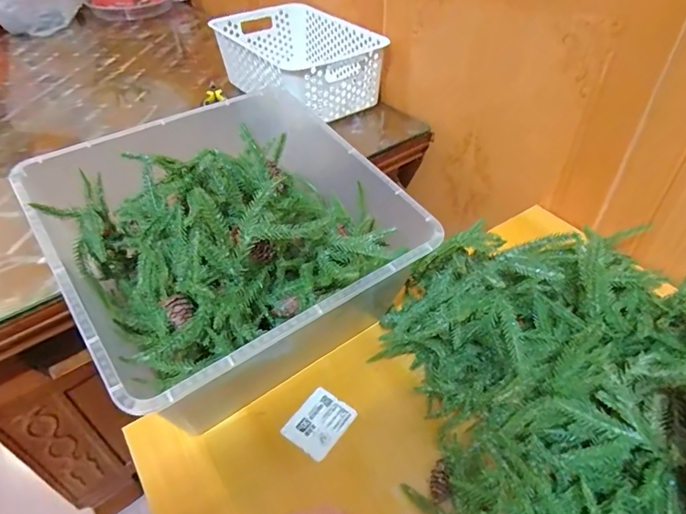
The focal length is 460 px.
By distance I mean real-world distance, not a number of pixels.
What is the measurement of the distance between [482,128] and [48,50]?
3.599 ft

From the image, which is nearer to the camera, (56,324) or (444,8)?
(56,324)

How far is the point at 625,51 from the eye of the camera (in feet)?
1.636

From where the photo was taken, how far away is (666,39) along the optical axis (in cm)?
46.6

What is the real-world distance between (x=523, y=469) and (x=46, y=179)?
499mm

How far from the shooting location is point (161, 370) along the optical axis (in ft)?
1.157

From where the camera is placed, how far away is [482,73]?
756 mm

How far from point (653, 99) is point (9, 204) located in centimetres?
84.2

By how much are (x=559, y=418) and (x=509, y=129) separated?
56.4 centimetres

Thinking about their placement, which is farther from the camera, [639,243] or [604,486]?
[639,243]

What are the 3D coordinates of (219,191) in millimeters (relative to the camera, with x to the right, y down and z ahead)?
(-112, -59, 421)

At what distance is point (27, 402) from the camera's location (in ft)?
2.016

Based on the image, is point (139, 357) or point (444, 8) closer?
point (139, 357)

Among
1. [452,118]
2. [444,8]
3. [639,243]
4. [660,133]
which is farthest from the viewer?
[452,118]

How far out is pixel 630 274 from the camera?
1.407 ft

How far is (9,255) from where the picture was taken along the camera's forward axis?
57.6 cm

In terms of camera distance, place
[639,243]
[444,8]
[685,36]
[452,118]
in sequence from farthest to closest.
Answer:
[452,118] > [444,8] > [639,243] > [685,36]

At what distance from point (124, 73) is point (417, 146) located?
2.305 feet

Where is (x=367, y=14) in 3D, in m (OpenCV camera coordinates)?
(0.084, -0.829, 1.557)

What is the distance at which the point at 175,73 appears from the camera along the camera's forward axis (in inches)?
40.83

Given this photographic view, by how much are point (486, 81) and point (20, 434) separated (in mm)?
872

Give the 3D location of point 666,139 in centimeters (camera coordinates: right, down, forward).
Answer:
(35.9, -13.0, 49.7)

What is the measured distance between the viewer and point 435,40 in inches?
29.65
